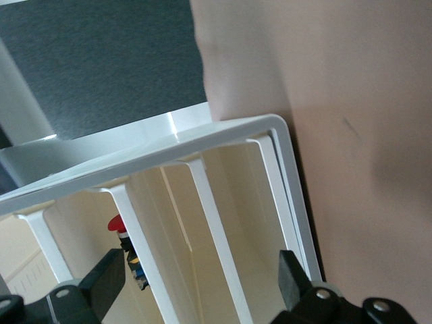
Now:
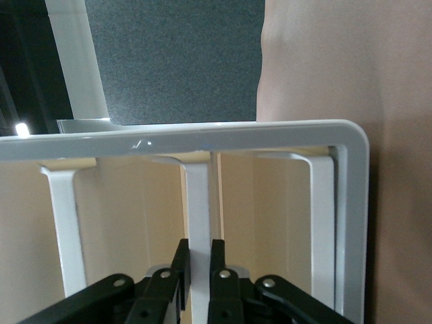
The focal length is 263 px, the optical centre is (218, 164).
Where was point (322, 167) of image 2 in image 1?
[265, 143]
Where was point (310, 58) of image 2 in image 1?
[242, 66]
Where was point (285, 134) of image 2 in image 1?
[241, 130]
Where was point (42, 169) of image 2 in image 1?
[101, 189]
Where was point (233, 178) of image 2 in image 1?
[210, 162]
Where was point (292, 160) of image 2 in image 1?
[247, 143]
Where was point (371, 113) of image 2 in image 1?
[284, 105]
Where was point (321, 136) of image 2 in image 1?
[260, 126]
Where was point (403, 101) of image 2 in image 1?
[296, 99]
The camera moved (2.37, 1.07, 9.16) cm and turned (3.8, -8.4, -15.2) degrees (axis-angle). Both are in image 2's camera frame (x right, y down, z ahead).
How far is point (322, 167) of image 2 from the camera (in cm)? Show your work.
Match in image 1: (265, 143)
Lens distortion: small
Corrected for the turn = (265, 143) rotated by (-3.8, 8.4, 15.2) degrees = (307, 179)
Shift in x = 307 - 322 = -15 px
Pixels from centre = 307 - 218 = 89 px
Depth = (focal length · move right - pixels from centre · move ahead) / shift = (263 · 2.37 - 89 · 9.16) / (-15) = (623.31 - 815.24) / (-15) = -191.93 / (-15) = 12.8 cm
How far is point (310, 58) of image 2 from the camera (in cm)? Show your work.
Match in image 1: (242, 66)
Lens distortion: small
Corrected for the turn = (242, 66) rotated by (-3.8, 8.4, 15.2) degrees = (303, 97)
Shift in y = 97 - 58 = 39 px
Pixels from centre = 97 - 164 = -67 px
Depth = (focal length · move down - pixels from centre · move ahead) / shift = (263 · 1.07 - (-67) · 9.16) / 39 = (281.41 - (-613.72)) / 39 = 895.13 / 39 = 23.0 cm
